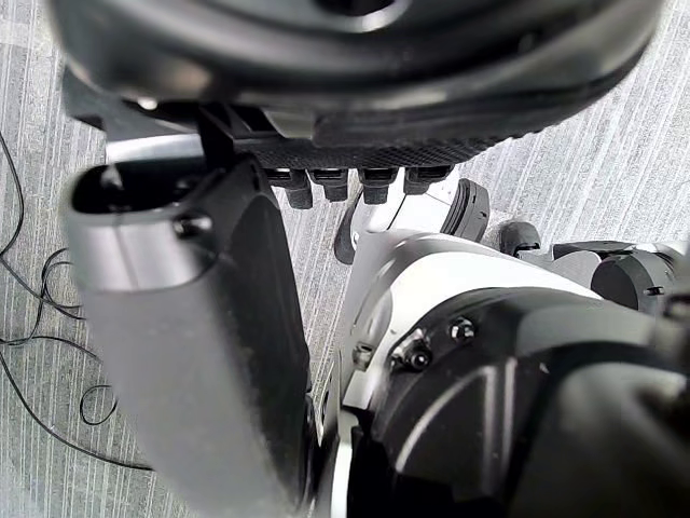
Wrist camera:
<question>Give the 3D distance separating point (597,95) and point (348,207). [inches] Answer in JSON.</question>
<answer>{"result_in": 23.0}</answer>
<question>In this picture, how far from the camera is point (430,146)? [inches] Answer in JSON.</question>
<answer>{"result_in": 3.2}</answer>
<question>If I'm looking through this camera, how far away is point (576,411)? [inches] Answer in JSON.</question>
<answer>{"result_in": 2.5}</answer>
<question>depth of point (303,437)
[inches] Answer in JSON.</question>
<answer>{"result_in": 3.2}</answer>
